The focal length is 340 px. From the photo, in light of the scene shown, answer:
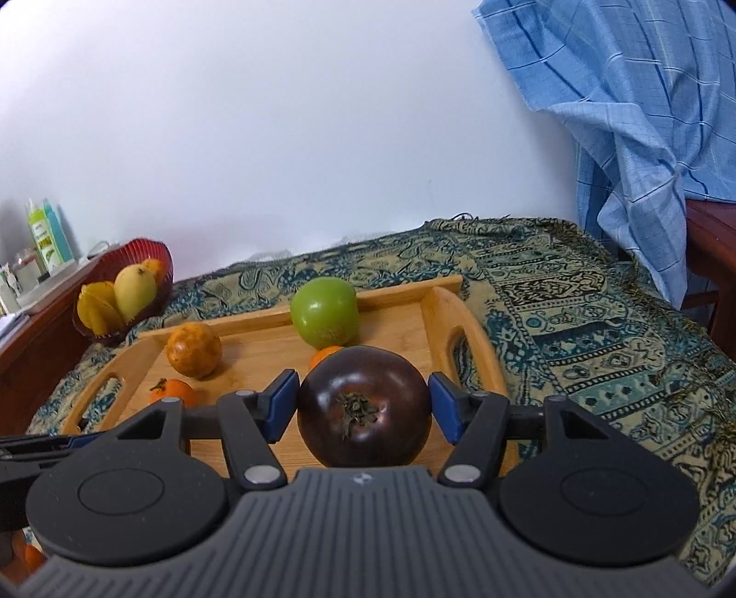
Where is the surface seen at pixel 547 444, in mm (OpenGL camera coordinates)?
(42, -34, -65)

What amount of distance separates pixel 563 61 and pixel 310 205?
1.762ft

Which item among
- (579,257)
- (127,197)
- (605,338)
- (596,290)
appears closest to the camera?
(605,338)

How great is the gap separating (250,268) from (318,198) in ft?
0.694

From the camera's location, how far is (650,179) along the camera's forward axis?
303mm

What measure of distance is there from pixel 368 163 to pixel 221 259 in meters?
0.361

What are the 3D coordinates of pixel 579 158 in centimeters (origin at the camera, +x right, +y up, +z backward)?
(39.0, 24.6, -49.9)

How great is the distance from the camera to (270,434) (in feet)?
0.305

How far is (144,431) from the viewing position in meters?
0.071

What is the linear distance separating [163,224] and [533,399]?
2.423 ft

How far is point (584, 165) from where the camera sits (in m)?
0.498

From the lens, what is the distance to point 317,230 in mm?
644

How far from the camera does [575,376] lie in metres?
0.208

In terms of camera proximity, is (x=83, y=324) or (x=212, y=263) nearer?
(x=83, y=324)

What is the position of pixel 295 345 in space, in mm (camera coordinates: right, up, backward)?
(-63, -47, -306)

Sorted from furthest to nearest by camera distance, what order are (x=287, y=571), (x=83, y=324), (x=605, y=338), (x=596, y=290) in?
(x=83, y=324) > (x=596, y=290) > (x=605, y=338) > (x=287, y=571)

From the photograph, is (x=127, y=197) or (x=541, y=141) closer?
(x=541, y=141)

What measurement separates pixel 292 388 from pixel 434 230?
46.0cm

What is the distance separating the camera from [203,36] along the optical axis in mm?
460

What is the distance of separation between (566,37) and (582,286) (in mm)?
441

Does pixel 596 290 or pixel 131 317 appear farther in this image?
pixel 131 317

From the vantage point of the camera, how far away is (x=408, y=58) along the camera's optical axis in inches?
19.25

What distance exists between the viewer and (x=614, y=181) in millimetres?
464
